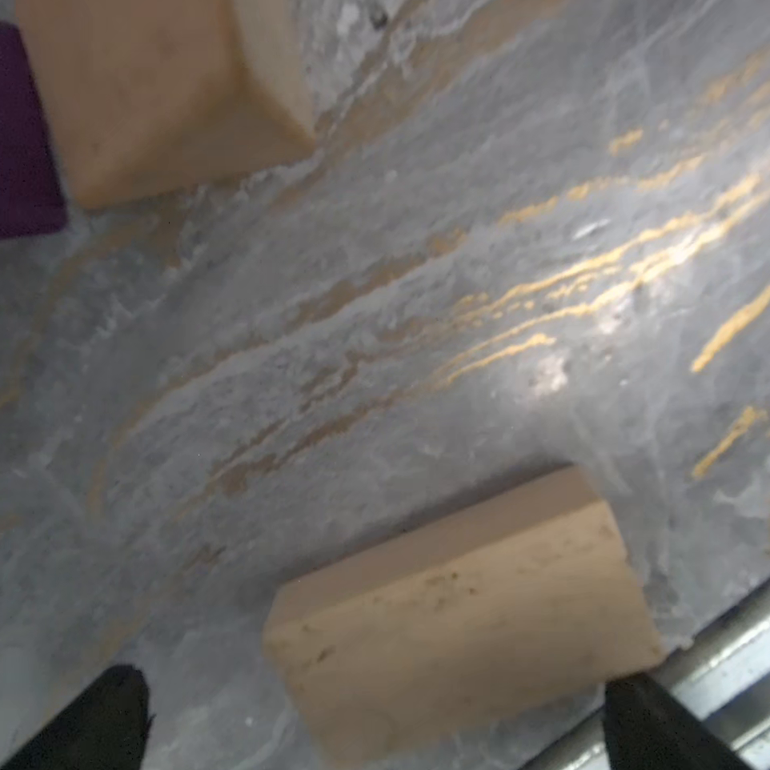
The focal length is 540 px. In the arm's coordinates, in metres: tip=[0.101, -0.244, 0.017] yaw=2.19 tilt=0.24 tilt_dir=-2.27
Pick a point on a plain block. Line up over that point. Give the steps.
Plain block: at (460, 614)
Spot straight below the gripper: (376, 698)
Gap right in the picture ≈ 0.013 m
Gap up in the picture ≈ 0.019 m
Picture right, in the arm's axes = (cos(yaw), sin(yaw)) = (cos(2.19), sin(2.19)) = (-0.580, 0.814)
Picture up, in the arm's axes = (-sin(yaw), cos(yaw)) = (-0.814, -0.580)
Move = gap right × picture right + gap up × picture up = 0.013 × (-0.580, 0.814) + 0.019 × (-0.814, -0.580) = (-0.023, 0.000) m
Target = tip + move = (0.101, -0.244) + (-0.023, 0.000) = (0.078, -0.244) m
Distance to move = √((-0.023)² + 0.000²) = 0.023 m
Already lined up (within 0.02 m)? 0.023 ≥ 0.02, so no
